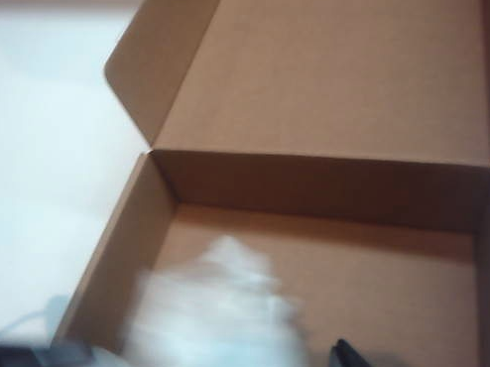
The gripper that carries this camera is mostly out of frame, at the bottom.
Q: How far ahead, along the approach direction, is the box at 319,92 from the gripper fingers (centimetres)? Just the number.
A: 20.3
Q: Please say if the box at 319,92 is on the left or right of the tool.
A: right
